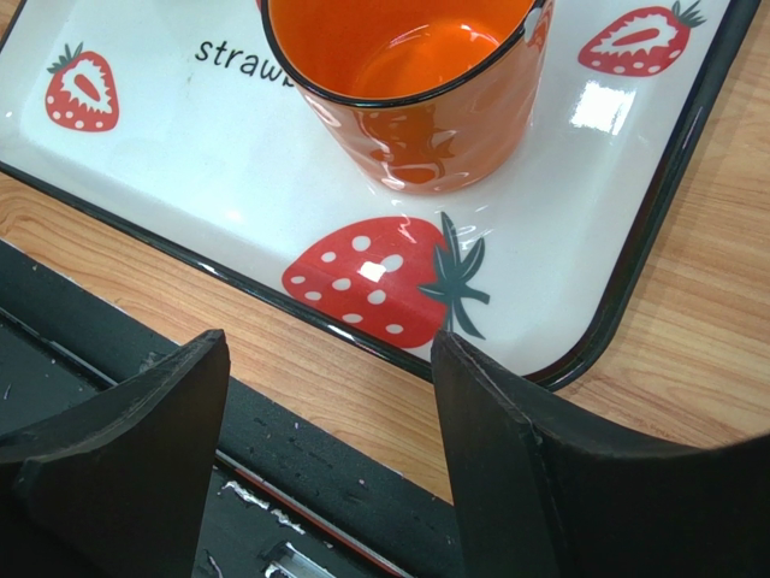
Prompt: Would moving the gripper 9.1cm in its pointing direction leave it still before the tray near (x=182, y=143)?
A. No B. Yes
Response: B

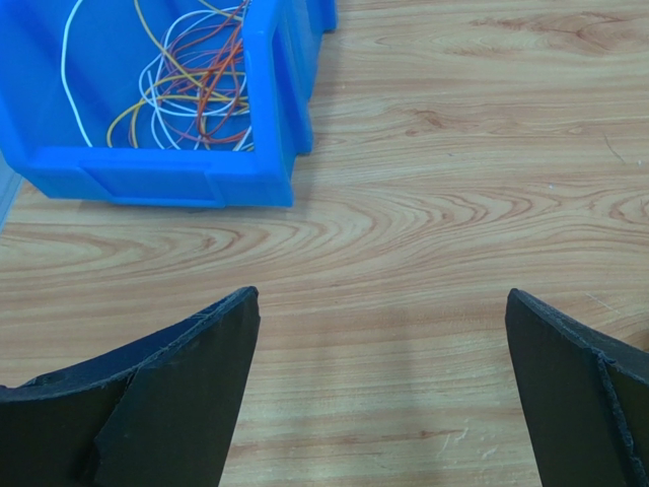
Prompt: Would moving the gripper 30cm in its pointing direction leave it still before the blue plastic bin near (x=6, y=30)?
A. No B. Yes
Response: A

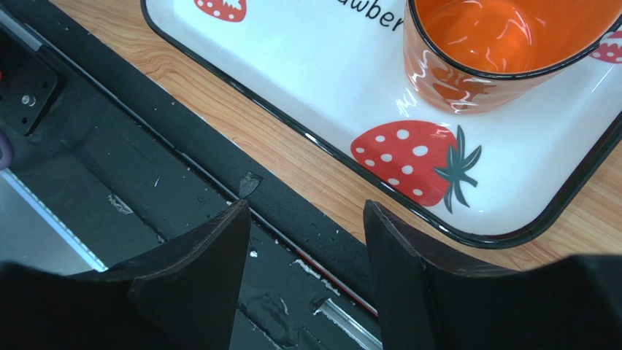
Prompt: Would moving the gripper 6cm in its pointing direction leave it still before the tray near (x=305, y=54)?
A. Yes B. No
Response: A

